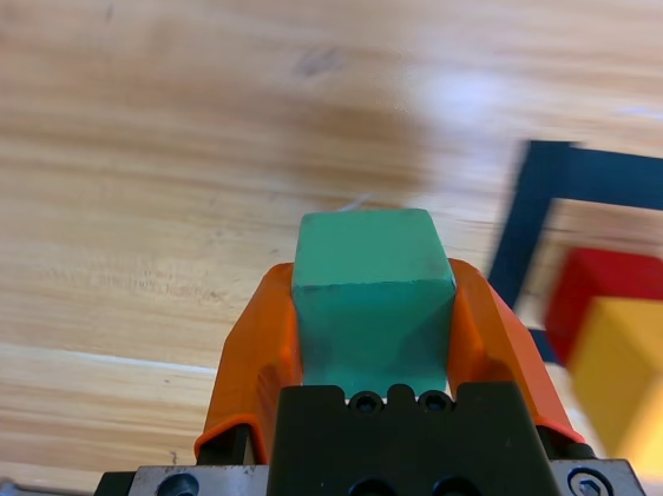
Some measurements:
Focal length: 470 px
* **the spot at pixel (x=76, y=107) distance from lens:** 0.17 m
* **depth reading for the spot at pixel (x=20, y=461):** 0.27 m
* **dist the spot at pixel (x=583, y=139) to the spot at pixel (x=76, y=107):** 0.18 m
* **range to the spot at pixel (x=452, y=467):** 0.07 m
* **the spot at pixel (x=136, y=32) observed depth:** 0.16 m
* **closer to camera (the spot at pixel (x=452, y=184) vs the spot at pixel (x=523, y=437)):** the spot at pixel (x=523, y=437)
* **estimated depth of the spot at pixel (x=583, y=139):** 0.17 m
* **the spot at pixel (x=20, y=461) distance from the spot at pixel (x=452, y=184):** 0.29 m
